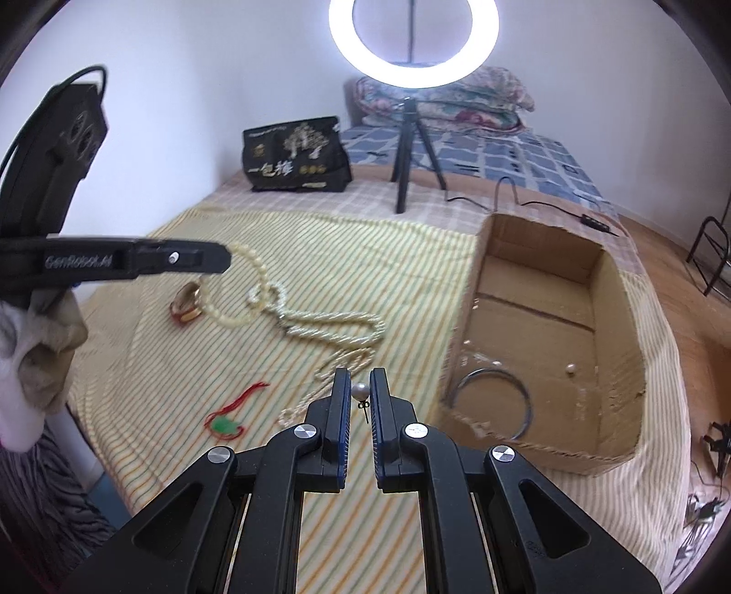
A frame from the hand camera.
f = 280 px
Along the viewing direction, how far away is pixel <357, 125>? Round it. Roughly 44in.
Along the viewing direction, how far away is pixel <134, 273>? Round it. Roughly 4in.
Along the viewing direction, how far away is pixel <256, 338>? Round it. Roughly 11in.
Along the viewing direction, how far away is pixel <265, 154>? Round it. Roughly 20in.
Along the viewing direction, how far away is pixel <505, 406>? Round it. Roughly 8in.
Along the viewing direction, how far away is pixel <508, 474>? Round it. Roughly 2in.
